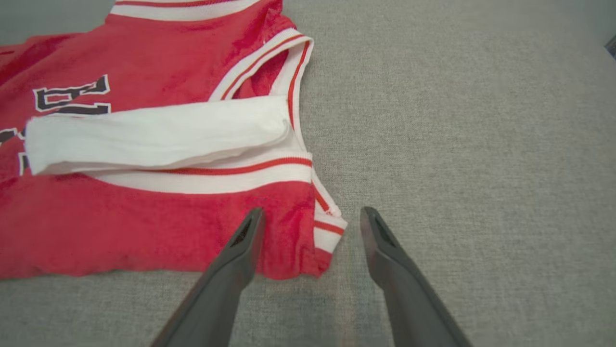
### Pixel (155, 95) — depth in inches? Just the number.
6.3

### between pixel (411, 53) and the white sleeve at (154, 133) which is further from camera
pixel (411, 53)

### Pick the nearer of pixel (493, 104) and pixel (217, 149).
pixel (217, 149)

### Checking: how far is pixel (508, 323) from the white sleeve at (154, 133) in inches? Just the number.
8.0

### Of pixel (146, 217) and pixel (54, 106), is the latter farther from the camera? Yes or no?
Yes.

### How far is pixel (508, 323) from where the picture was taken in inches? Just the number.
4.4

